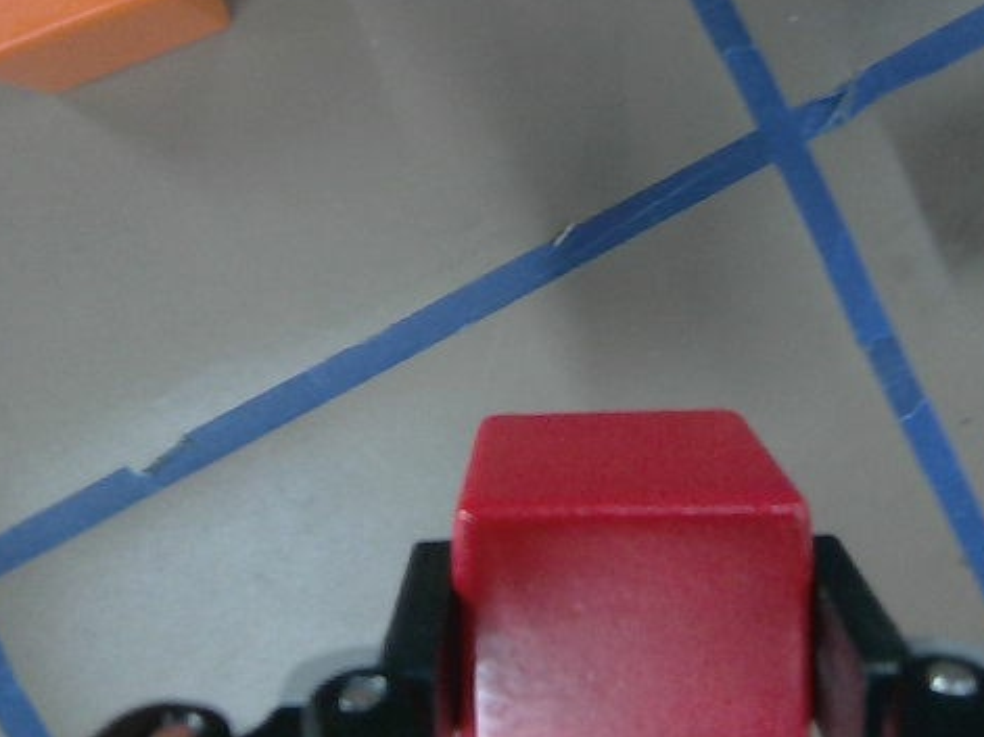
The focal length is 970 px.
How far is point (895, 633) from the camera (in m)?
0.123
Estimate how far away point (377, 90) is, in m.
0.250
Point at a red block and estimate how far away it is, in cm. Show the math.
Position in the image: (634, 548)
Endpoints: (454, 576), (811, 576)
Span in the image = 811 - 454 = 357 px
Physical span ≈ 4.9 cm
Depth = focal length × physical span / span in the image = 970 × 4.9 / 357 = 13.3 cm
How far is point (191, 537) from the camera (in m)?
0.253
